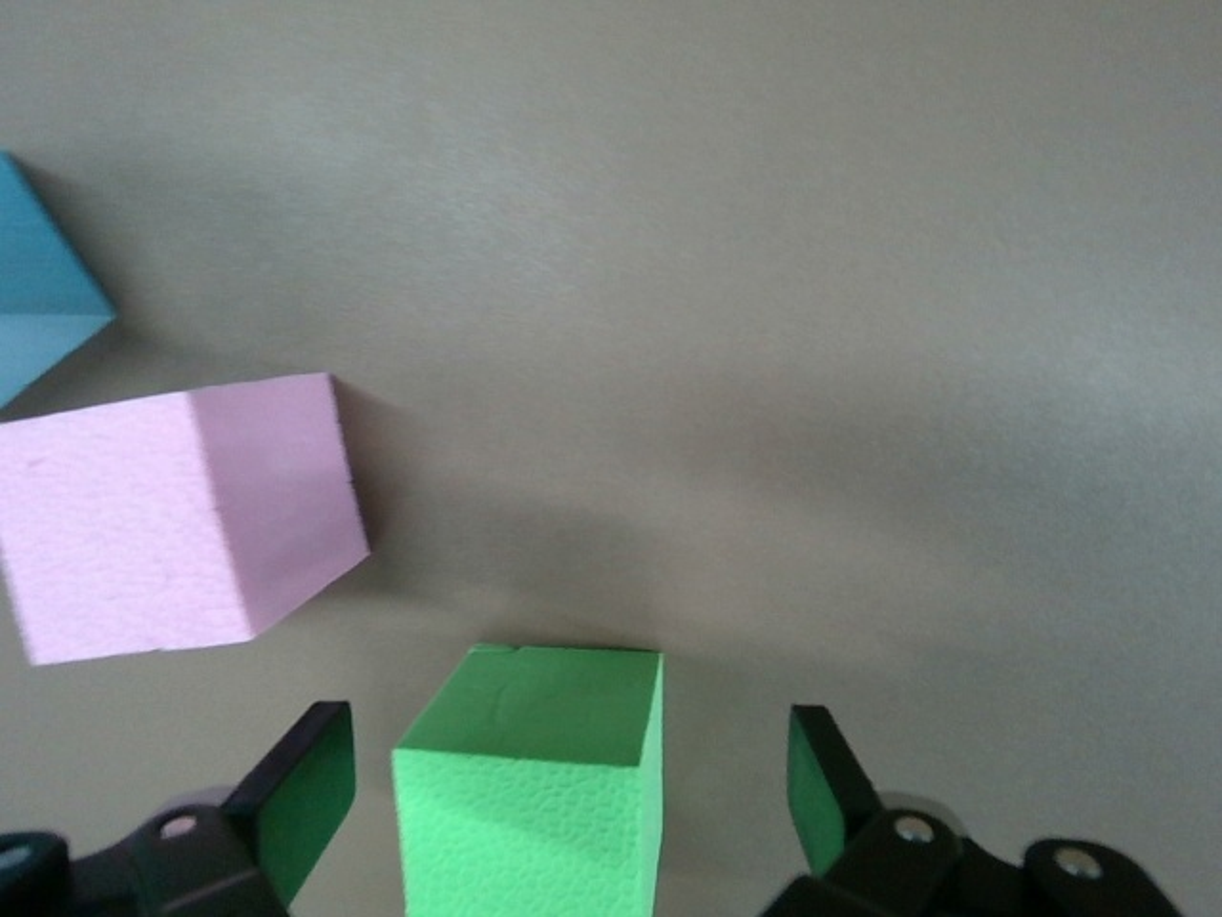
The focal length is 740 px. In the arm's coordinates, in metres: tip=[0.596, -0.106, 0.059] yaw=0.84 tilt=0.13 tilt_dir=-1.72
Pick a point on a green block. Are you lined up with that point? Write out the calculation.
Green block: at (537, 784)
Spot straight below the gripper: (607, 635)
Gap right in the image ≈ -0.009 m
Gap up in the image ≈ -0.012 m
Image right, in the arm's axes = (cos(yaw), sin(yaw)) = (cos(0.84), sin(0.84)) = (0.667, 0.745)
Image up, in the arm's axes = (-sin(yaw), cos(yaw)) = (-0.745, 0.667)
Move = gap right · image right + gap up · image up = -0.009 · (0.667, 0.745) + (-0.012) · (-0.745, 0.667) = (0.003, -0.015) m
Target = tip + move = (0.596, -0.106) + (0.003, -0.015) = (0.599, -0.121) m
Distance to move = √(0.003² + (-0.015)²) = 0.015 m
Lined up (within 0.02 m)? 0.015 < 0.02, so yes
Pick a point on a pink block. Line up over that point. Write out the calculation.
Pink block: at (182, 516)
Spot straight below the gripper: (607, 635)
Gap right in the image ≈ -0.090 m
Gap up in the image ≈ 0.051 m
Image right, in the arm's axes = (cos(yaw), sin(yaw)) = (cos(0.84), sin(0.84)) = (0.667, 0.745)
Image up, in the arm's axes = (-sin(yaw), cos(yaw)) = (-0.745, 0.667)
Move = gap right · image right + gap up · image up = -0.090 · (0.667, 0.745) + 0.051 · (-0.745, 0.667) = (-0.098, -0.033) m
Target = tip + move = (0.596, -0.106) + (-0.098, -0.033) = (0.498, -0.139) m
Distance to move = √((-0.098)² + (-0.033)²) = 0.103 m
Lined up already (within 0.02 m)? 0.103 ≥ 0.02, so no
